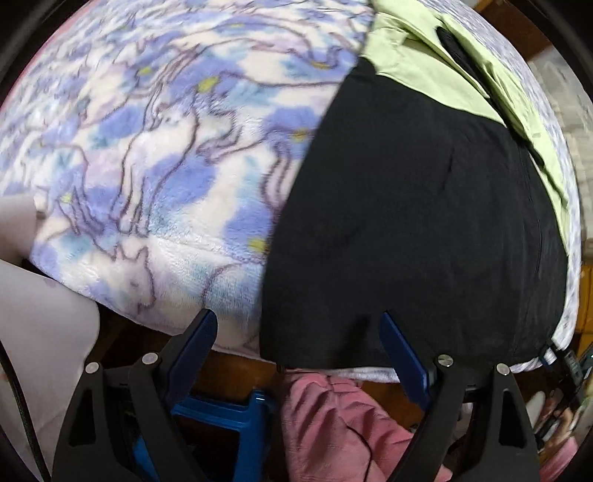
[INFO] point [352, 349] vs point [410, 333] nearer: point [410, 333]
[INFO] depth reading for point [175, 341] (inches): 3
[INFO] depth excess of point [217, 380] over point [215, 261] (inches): 20
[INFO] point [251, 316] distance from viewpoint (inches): 5
